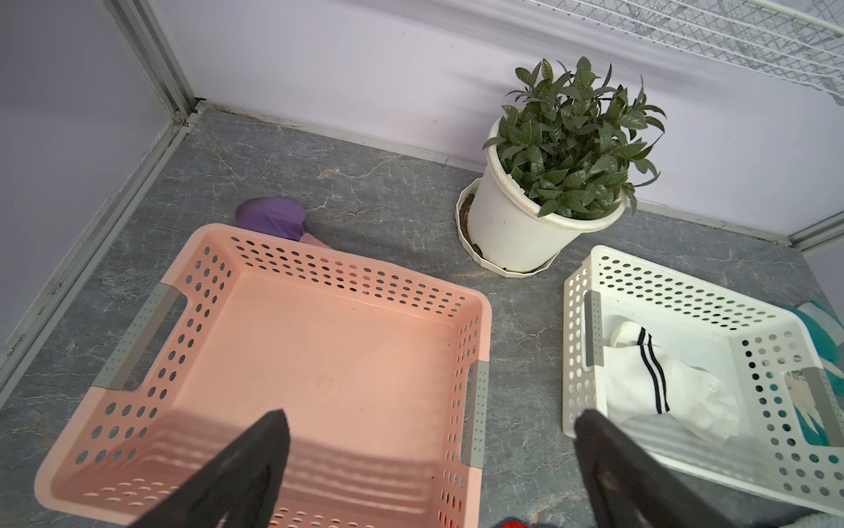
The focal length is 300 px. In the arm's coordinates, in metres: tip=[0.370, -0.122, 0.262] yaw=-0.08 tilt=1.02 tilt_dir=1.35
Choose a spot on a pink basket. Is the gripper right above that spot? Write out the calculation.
Pink basket: at (320, 366)
Spot straight below the gripper: (375, 441)
Gap right in the image ≈ -0.065 m
Gap up in the image ≈ 0.067 m
Image right, in the arm's axes = (cos(yaw), sin(yaw)) = (cos(-0.08), sin(-0.08)) = (0.997, -0.080)
Image up, in the arm's axes = (-sin(yaw), cos(yaw)) = (0.080, 0.997)
Move = gap right * image right + gap up * image up = -0.065 * (0.997, -0.080) + 0.067 * (0.080, 0.997) = (-0.059, 0.072) m
Goal = tip + move = (0.370, -0.122) + (-0.059, 0.072) = (0.311, -0.050) m
Distance to move = sqrt((-0.059)^2 + 0.072^2) = 0.093 m
Lined up (within 0.02 m)? 0.093 >= 0.02, so no
